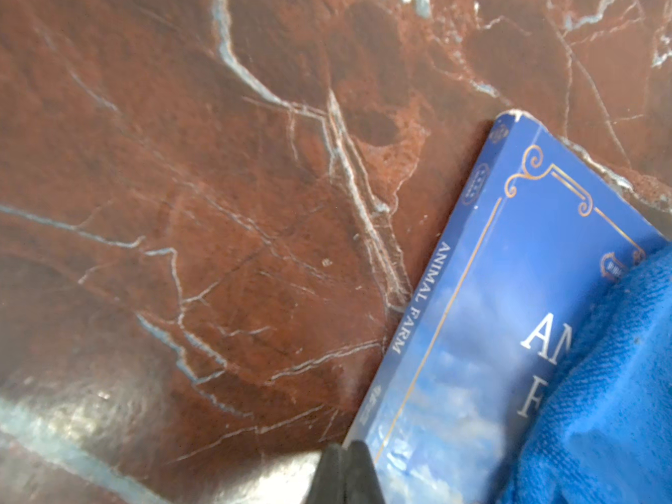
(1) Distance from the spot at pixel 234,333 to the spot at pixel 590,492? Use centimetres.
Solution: Approx. 12.3 cm
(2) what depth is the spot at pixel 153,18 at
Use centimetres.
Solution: Approx. 8.0 cm
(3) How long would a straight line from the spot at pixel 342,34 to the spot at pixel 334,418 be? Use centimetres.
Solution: Approx. 10.3 cm
